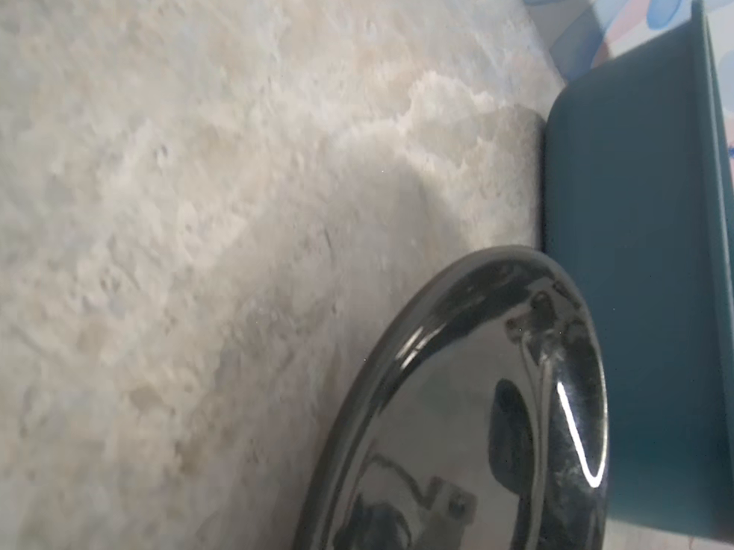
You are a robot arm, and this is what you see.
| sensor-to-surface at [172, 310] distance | 89 mm |
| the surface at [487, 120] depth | 241 mm |
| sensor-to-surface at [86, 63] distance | 85 mm |
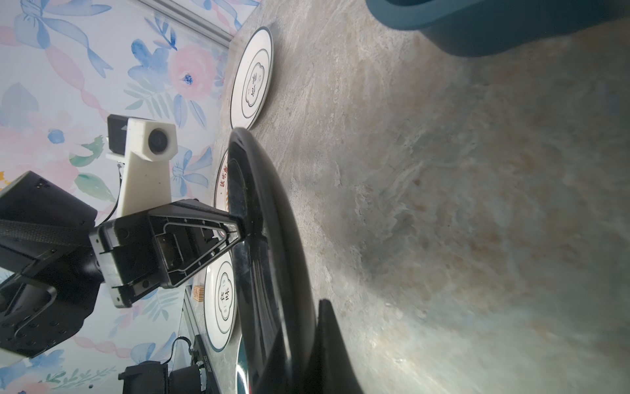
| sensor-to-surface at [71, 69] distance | 504 mm |
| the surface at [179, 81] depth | 630 mm |
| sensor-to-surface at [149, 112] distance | 597 mm |
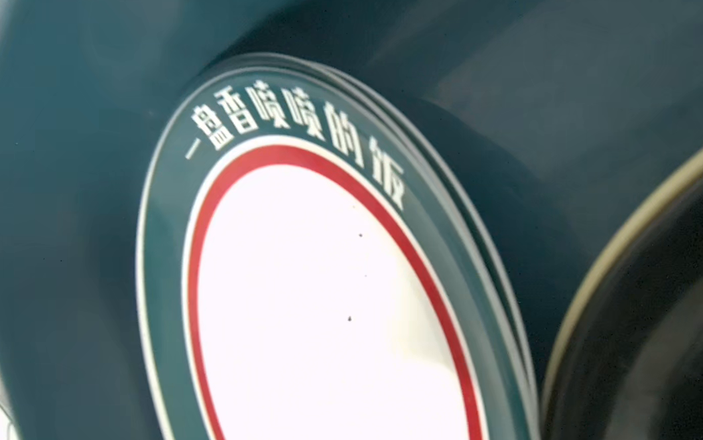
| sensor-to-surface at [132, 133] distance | 185 mm |
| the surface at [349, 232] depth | 120 mm |
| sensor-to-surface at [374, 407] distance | 123 mm |
